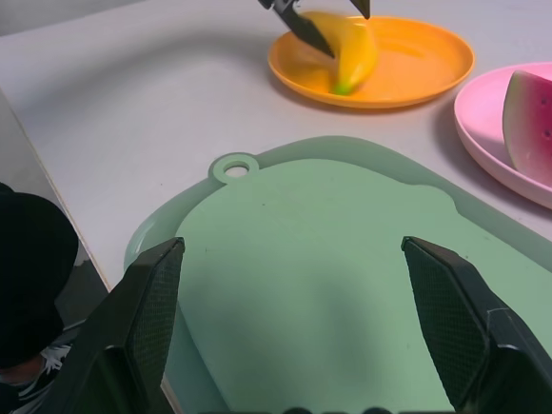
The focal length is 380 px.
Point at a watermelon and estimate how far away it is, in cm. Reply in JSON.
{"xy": [537, 118], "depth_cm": 22.6}
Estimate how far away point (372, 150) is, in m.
0.307
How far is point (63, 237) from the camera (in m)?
0.444
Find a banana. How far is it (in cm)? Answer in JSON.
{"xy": [350, 38], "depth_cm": 35.5}
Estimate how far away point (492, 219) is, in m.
0.243
